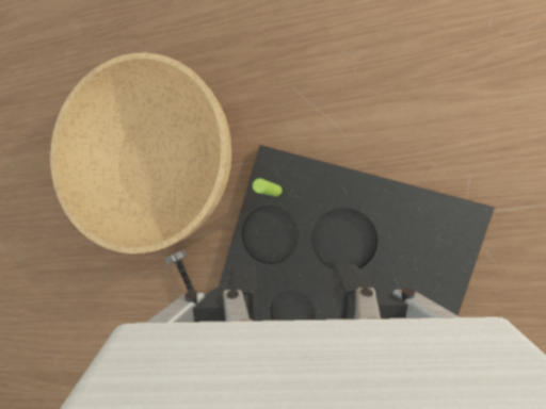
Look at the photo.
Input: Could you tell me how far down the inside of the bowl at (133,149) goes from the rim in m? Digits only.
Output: 0.04
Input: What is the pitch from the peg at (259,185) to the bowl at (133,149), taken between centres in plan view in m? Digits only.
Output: 0.12
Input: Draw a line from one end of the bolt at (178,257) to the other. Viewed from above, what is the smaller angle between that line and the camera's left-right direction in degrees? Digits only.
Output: 63
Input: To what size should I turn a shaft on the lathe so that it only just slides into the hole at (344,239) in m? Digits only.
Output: 0.05
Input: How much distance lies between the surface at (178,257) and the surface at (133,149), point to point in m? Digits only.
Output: 0.12
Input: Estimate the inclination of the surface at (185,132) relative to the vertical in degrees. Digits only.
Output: 90
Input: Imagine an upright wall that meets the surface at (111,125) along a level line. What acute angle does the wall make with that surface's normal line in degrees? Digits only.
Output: 38
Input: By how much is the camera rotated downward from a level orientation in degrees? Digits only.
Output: 78
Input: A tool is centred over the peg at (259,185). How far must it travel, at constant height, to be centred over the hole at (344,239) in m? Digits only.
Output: 0.07
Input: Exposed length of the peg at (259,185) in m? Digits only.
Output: 0.06
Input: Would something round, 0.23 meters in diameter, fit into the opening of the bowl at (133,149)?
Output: no
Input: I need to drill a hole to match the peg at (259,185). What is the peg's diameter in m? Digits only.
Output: 0.01
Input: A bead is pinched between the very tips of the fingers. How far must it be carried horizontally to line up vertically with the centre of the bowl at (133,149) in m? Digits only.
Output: 0.17
